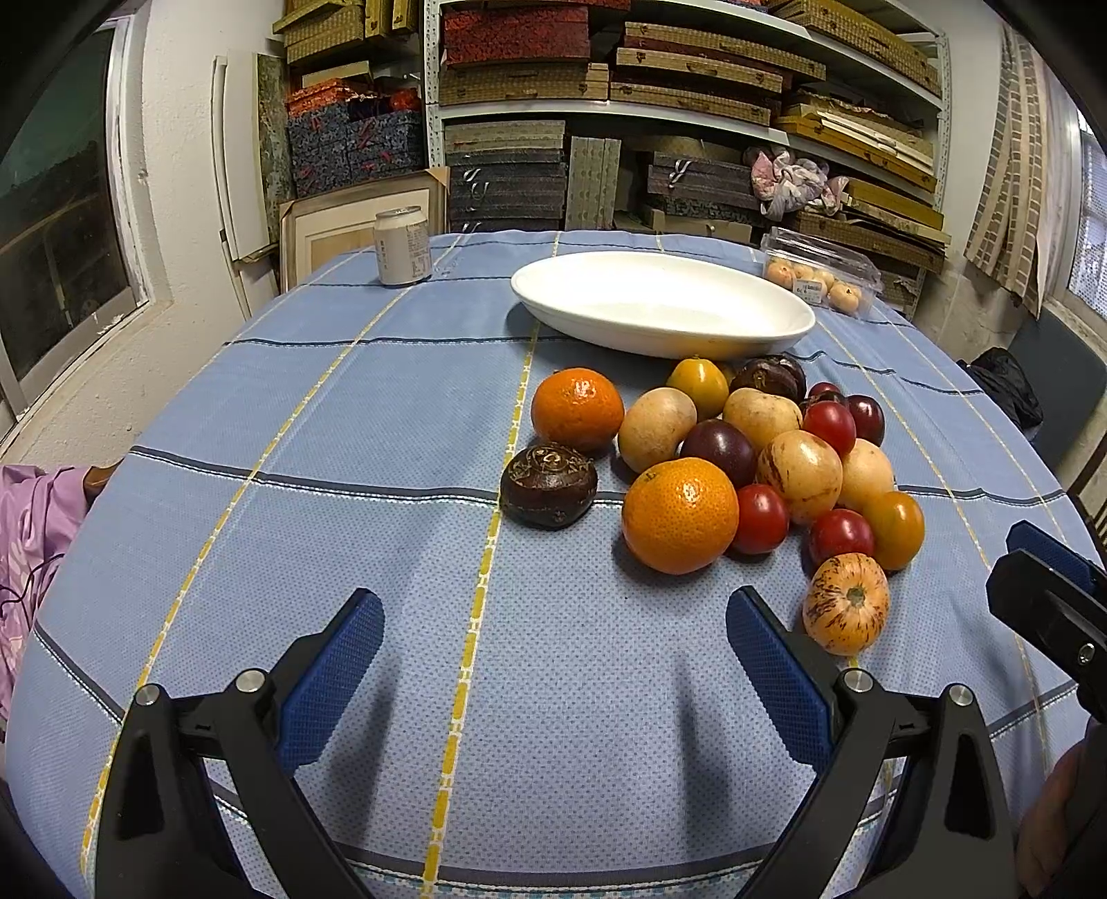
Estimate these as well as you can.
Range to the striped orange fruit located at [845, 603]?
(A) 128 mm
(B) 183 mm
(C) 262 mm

(A) 128 mm

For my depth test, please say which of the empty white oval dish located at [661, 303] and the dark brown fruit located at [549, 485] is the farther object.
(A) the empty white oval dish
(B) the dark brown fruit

(A) the empty white oval dish

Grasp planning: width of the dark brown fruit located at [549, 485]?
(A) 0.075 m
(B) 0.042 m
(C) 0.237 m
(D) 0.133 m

(B) 0.042 m

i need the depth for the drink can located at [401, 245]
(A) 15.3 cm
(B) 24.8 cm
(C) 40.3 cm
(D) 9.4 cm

(C) 40.3 cm

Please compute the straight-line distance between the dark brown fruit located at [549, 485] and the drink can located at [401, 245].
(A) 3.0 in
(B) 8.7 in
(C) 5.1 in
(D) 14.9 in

(D) 14.9 in

